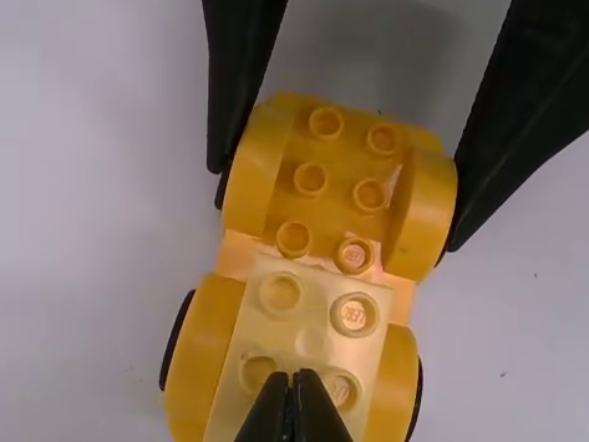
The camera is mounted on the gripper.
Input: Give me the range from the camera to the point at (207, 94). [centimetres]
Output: Approximately 15.1 centimetres
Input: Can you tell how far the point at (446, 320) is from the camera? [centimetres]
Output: Approximately 14.3 centimetres
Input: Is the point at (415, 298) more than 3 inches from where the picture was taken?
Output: Yes
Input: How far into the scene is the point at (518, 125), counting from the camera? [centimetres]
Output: Approximately 9.9 centimetres
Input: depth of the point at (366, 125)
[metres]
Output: Approximately 0.123 metres
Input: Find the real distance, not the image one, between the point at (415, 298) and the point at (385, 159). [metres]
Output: Approximately 0.046 metres
